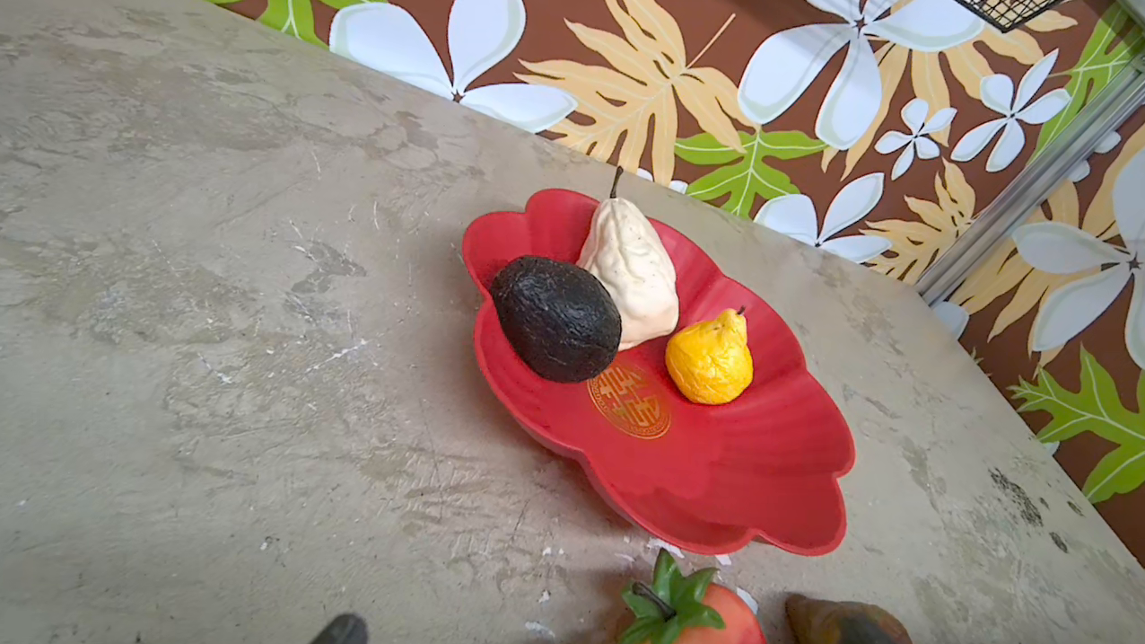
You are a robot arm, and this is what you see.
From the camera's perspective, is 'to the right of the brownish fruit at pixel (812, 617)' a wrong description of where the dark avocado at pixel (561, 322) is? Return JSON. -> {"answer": "yes"}
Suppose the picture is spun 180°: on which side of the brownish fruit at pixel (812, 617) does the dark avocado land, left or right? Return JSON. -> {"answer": "right"}
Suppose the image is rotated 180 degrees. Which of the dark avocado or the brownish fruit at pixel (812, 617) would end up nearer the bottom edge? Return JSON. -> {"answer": "the dark avocado"}
